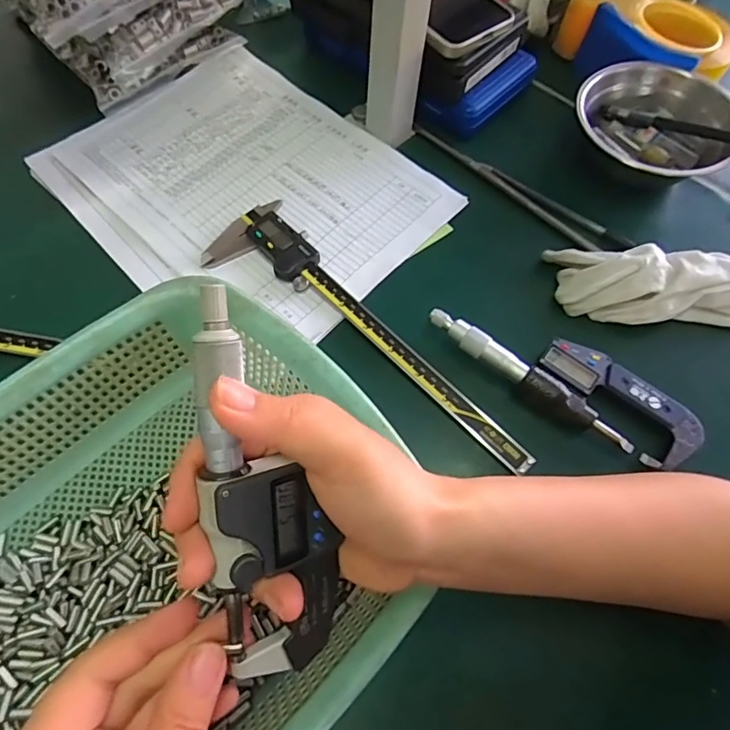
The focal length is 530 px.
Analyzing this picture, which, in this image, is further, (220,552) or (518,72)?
(518,72)

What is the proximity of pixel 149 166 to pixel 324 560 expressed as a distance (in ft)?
1.215

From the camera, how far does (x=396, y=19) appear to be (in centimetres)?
35.7

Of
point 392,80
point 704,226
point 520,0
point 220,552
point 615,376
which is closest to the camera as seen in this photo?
point 220,552

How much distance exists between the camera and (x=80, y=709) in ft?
0.601

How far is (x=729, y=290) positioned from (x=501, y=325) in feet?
0.513

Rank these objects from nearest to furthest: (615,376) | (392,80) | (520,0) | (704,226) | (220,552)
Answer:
(220,552)
(615,376)
(392,80)
(704,226)
(520,0)

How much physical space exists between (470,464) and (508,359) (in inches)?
2.92

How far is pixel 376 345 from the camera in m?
0.376

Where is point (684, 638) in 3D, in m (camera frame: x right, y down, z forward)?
(0.175, 0.149, 0.303)

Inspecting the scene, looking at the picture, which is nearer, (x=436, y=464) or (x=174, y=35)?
(x=436, y=464)

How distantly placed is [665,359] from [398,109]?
279mm

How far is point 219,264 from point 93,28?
0.220m

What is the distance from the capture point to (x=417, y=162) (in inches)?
17.67

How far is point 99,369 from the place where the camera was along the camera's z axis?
29.7 centimetres

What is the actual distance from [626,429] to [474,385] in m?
0.100

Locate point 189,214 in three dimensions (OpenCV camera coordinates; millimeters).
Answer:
(-143, -122, 417)

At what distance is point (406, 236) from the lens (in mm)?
414

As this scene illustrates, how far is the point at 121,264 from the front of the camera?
1.306ft

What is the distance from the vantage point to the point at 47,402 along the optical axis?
0.286m

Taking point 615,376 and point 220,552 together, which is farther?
point 615,376

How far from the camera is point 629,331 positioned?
0.395 m

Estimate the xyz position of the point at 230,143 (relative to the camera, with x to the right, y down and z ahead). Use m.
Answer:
(-0.119, -0.195, 0.451)
